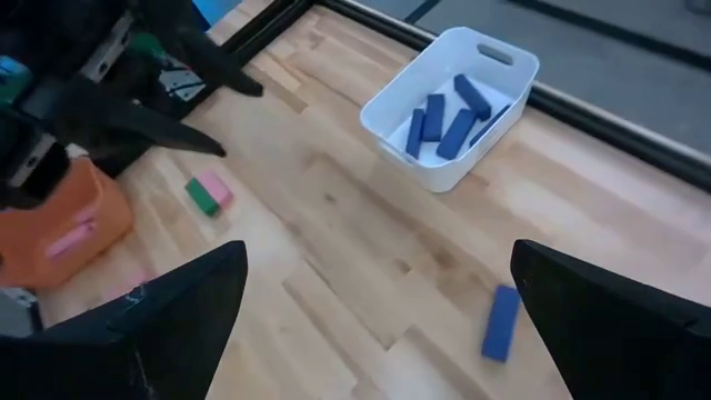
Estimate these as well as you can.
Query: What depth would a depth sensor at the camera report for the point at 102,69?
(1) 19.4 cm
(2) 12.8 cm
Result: (1) 19.4 cm
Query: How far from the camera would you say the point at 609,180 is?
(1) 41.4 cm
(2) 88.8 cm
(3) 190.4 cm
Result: (1) 41.4 cm
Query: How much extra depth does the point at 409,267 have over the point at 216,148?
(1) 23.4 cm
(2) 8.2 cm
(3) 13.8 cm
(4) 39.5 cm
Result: (1) 23.4 cm
